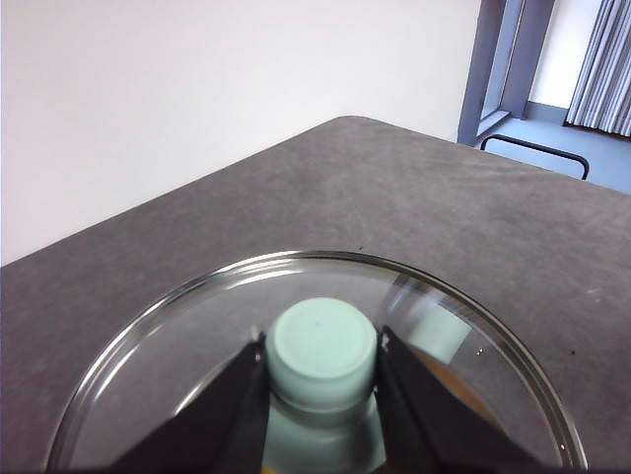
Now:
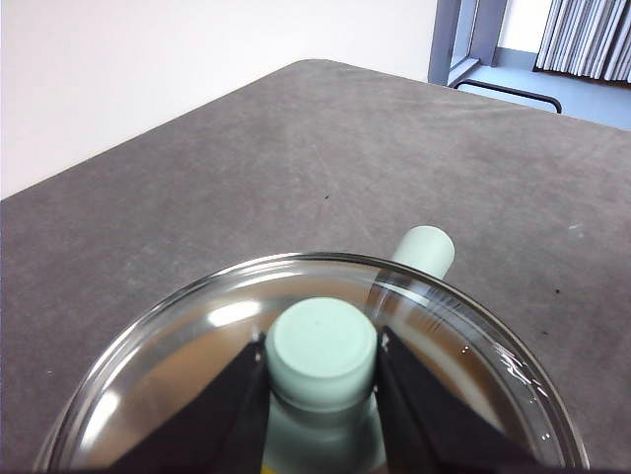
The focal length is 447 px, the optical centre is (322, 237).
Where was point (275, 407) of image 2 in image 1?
moved
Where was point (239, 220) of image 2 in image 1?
hidden
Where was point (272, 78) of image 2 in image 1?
[314, 132]
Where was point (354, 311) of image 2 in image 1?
moved
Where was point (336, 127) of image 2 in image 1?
[371, 182]
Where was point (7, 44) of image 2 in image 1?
[94, 102]
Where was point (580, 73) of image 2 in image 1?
[610, 130]
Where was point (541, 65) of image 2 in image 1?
[571, 120]
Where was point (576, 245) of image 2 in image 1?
[593, 309]
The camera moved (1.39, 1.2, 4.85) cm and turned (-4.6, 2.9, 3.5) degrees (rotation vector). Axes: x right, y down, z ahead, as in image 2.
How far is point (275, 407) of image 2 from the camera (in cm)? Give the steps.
Same point in image 1: it moved, so can't triangulate
Depth by eye ~ 11.5 cm
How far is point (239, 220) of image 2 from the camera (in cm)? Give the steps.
Same point in image 1: hidden, so can't triangulate
Depth by eye ~ 46.5 cm
